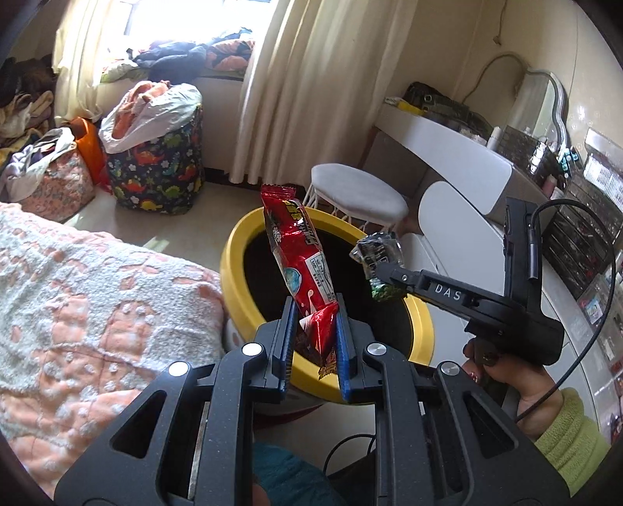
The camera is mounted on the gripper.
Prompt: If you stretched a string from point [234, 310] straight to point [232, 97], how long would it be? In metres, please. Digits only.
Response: 1.233

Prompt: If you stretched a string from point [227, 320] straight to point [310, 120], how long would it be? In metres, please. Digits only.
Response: 1.102

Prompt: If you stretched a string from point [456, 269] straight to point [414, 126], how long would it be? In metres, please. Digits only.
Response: 0.582

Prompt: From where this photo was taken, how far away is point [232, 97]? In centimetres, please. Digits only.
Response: 102.1

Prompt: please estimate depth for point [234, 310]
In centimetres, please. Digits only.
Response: 17.6

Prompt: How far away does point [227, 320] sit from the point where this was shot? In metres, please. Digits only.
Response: 0.286

